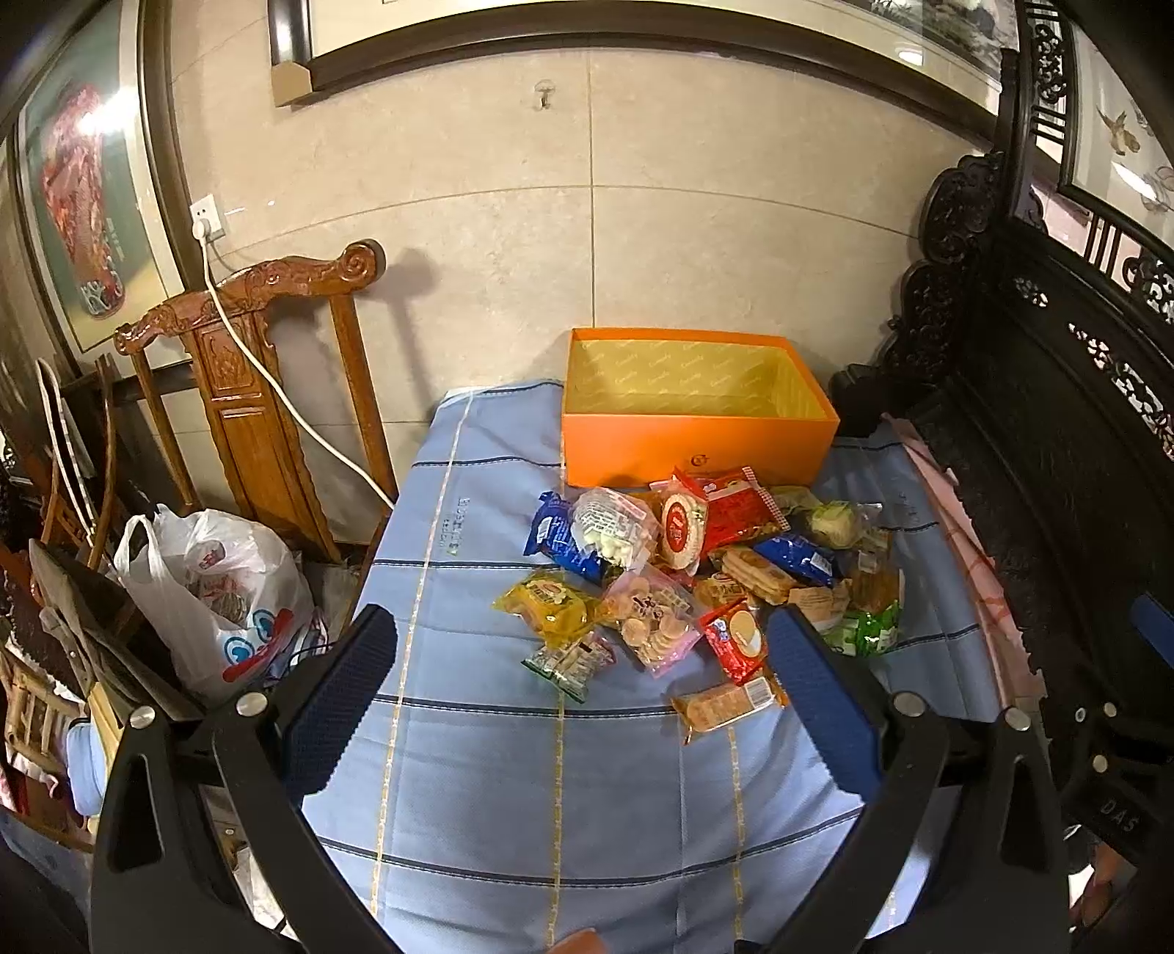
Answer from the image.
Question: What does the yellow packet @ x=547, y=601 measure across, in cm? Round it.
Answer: ~6 centimetres

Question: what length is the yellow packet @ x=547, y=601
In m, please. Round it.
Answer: ~0.08 metres

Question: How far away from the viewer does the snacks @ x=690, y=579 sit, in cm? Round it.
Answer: ~44 centimetres

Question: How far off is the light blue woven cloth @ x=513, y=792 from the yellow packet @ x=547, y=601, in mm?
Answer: ~183 millimetres

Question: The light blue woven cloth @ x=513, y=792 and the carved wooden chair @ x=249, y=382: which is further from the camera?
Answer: the carved wooden chair

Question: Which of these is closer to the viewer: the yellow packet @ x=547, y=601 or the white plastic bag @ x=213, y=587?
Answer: the yellow packet

